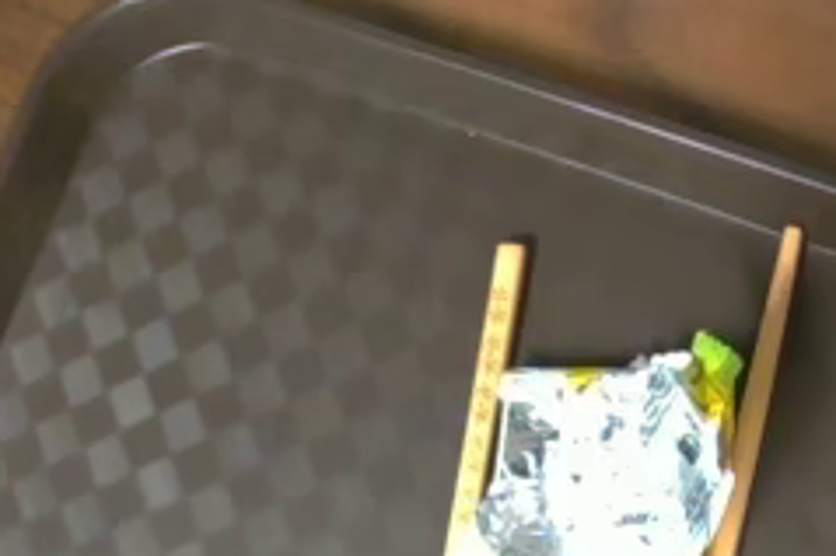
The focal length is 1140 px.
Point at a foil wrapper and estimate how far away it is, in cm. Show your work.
Pixel: (606, 494)
Edges: (500, 463), (724, 501)
Size in pixels = √((724 - 500)² + (501 - 463)²) = 227 px
Physical size ≈ 5.4 cm
Distance from the camera = focal length · physical size / size in pixels = 1140 · 5.4 / 227 = 27.1 cm
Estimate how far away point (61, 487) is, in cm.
32.4
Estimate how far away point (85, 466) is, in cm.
32.3
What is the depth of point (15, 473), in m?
0.328
